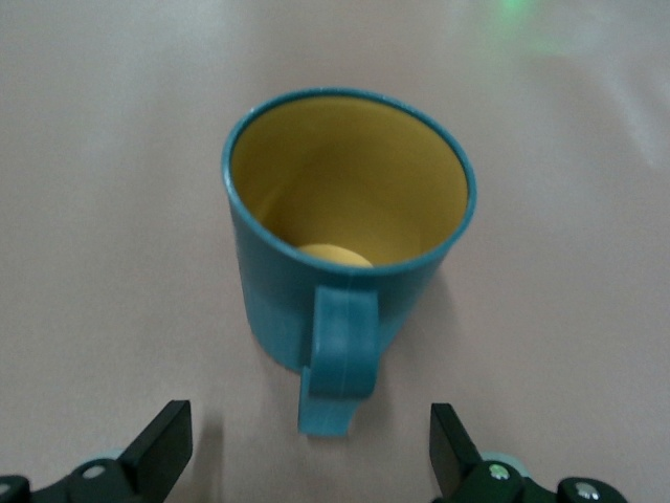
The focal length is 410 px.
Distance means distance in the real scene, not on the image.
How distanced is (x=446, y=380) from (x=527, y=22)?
44.2 cm

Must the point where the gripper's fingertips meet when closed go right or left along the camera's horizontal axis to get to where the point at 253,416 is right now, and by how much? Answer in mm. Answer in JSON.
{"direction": "left", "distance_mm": 25}

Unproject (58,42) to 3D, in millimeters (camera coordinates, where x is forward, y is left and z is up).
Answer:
(308, 214, 163)

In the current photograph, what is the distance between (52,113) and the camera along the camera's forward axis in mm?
262

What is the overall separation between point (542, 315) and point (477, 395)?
0.064m

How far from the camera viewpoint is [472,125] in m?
0.316

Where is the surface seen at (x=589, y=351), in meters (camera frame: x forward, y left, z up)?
(0.210, -0.131, -0.050)

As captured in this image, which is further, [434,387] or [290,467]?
[434,387]

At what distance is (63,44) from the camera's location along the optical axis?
0.308m

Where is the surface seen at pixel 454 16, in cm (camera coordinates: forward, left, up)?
(43.4, -12.6, 25.8)

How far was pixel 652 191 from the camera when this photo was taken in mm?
297

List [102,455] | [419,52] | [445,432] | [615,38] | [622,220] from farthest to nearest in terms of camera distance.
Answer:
1. [615,38]
2. [419,52]
3. [622,220]
4. [102,455]
5. [445,432]

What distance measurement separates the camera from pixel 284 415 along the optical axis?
6.75 inches

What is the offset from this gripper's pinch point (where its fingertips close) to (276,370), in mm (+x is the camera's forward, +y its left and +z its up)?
(18, 17, 11)

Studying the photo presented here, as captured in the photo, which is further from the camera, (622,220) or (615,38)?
(615,38)

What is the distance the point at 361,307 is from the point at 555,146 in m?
0.279

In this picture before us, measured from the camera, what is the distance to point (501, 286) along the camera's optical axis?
0.745 feet

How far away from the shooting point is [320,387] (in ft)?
0.354

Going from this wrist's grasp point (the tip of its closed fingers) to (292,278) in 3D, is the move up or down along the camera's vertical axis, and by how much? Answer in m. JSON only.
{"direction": "up", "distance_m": 0.056}

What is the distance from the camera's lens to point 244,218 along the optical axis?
11.1 cm

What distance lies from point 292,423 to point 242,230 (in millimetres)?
95

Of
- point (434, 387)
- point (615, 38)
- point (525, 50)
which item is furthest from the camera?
point (615, 38)

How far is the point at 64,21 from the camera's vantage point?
0.327 meters

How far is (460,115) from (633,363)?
209 mm

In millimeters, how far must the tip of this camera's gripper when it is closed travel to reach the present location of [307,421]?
24

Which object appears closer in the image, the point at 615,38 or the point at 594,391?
the point at 594,391

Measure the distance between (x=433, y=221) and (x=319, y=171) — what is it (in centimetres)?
5.4
